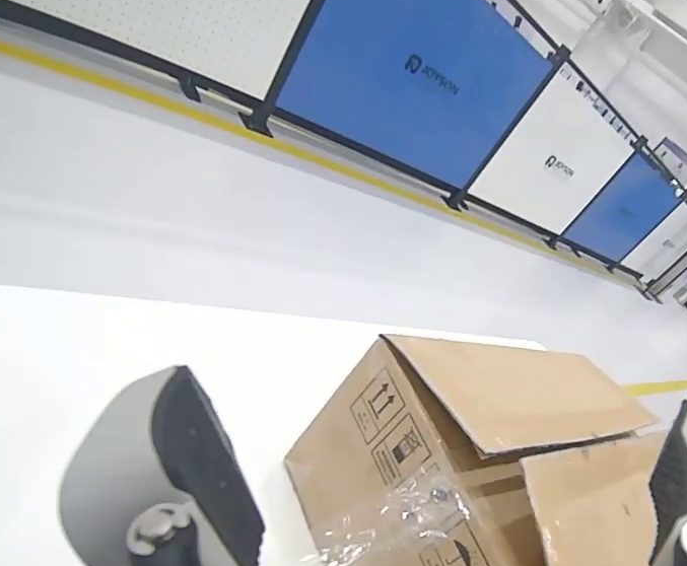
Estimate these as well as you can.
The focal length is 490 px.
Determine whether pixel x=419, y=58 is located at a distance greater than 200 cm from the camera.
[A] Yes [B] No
[A] Yes
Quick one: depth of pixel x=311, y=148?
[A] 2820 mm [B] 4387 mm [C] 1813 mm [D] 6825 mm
[A] 2820 mm
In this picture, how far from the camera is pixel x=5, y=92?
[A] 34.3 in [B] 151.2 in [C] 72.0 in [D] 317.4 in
[C] 72.0 in
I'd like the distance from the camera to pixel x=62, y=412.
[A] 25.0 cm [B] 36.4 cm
[B] 36.4 cm
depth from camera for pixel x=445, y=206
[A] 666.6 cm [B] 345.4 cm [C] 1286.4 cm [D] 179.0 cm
[B] 345.4 cm
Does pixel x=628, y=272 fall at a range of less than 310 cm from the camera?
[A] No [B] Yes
[A] No
